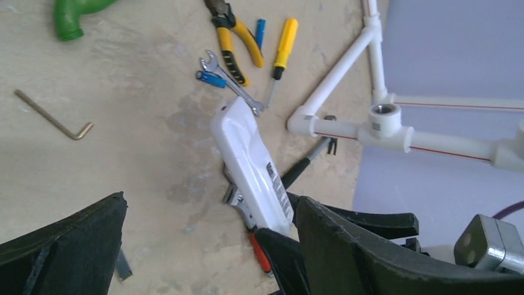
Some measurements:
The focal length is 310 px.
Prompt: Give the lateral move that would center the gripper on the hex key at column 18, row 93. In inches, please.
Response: left by 5.9in

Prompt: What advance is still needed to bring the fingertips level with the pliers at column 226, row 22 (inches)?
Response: 10.7in

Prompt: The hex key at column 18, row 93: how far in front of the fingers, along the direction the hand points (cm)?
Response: 10.5cm

